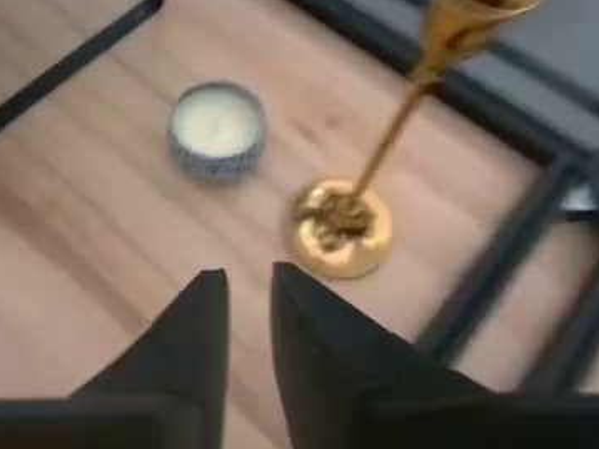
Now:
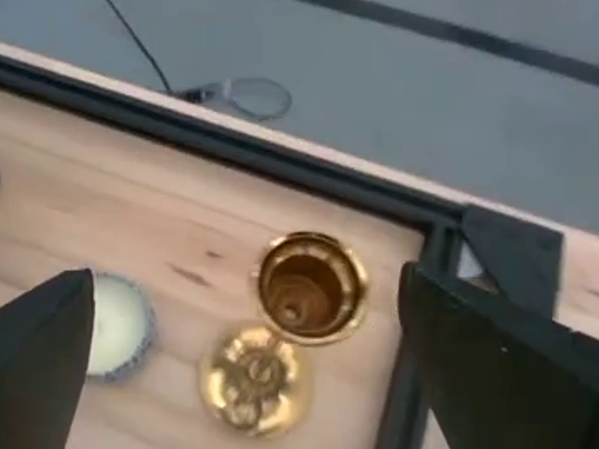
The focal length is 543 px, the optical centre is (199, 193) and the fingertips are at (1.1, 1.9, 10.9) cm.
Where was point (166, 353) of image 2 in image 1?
[264, 181]
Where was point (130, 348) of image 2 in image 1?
[237, 148]
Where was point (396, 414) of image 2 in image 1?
[460, 296]
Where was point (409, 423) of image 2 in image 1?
[468, 312]
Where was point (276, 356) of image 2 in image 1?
[362, 201]
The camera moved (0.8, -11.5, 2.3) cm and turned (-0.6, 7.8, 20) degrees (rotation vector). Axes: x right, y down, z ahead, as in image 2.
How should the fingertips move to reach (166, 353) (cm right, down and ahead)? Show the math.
In image 1: (264, 181)
Lens distortion: small
Without the rotation = (264, 181) rotated by (0.6, -7.8, -20) degrees = (182, 167)
Disparity in y = 167 - 353 = -186 px
Pixels from centre = 167 - 193 = -26 px
Depth = (focal length * move down - pixels from centre * move ahead) / disparity = (543 * (-11.5) - (-26) * 2.3) / (-186) = (-6244.5 - (-59.8)) / (-186) = -6184.7 / (-186) = 33.3 cm
Right of the camera = (x - centre x) * depth / focal length = (166 - 199) * 33.3 / 543 = -2.0 cm
Down from the camera = (y - centre y) * depth / focal length = (353 - 193) * 33.3 / 543 = 9.8 cm
Offset = (right, down, depth) - fingertips = (-2.0, 9.8, 33.3) - (1.1, 1.9, 10.9) = (-3.1, 7.9, 22.4) cm
If I closed now, would that point be between the fingertips? no
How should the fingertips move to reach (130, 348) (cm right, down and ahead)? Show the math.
In image 1: (237, 148)
Lens distortion: small
Without the rotation = (237, 148) rotated by (0.6, -7.8, -20) degrees = (146, 145)
Disparity in y = 145 - 348 = -203 px
Pixels from centre = 145 - 193 = -48 px
Depth = (focal length * move down - pixels from centre * move ahead) / disparity = (543 * (-11.5) - (-48) * 2.3) / (-203) = (-6244.5 - (-110.4)) / (-203) = -6134.1 / (-203) = 30.2 cm
Right of the camera = (x - centre x) * depth / focal length = (130 - 199) * 30.2 / 543 = -3.8 cm
Down from the camera = (y - centre y) * depth / focal length = (348 - 193) * 30.2 / 543 = 8.6 cm
Offset = (right, down, depth) - fingertips = (-3.8, 8.6, 30.2) - (1.1, 1.9, 10.9) = (-4.9, 6.7, 19.3) cm
If I closed now, would that point be between the fingertips? no
